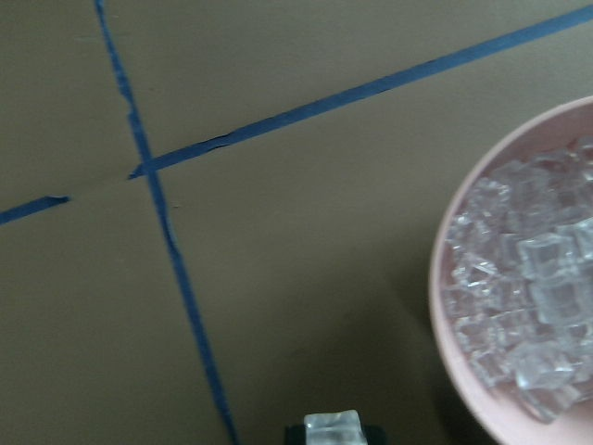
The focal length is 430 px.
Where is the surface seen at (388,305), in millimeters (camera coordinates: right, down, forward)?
(67, 62, 317)

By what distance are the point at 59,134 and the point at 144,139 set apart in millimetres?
75

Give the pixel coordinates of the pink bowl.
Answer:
(440, 315)

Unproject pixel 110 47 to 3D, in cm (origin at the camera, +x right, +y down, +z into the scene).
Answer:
(-15.2, -14.1, 34.8)

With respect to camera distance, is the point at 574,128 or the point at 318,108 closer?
the point at 574,128

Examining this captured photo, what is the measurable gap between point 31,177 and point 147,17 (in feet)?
0.539

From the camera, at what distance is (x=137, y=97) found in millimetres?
345

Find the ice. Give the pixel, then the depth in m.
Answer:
[532, 287], 0.255 m

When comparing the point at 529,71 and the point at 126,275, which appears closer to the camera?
the point at 529,71

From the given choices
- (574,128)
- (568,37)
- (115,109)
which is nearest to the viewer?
(574,128)

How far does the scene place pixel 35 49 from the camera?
35.8 cm

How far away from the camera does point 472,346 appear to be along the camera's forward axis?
264 mm

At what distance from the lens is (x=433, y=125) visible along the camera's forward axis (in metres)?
0.314

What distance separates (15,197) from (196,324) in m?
0.189

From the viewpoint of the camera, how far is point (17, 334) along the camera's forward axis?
0.360 metres

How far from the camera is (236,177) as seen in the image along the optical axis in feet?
1.095

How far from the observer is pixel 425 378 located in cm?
31.4

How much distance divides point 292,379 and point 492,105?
25.1 cm

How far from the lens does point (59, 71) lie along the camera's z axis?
0.354 metres
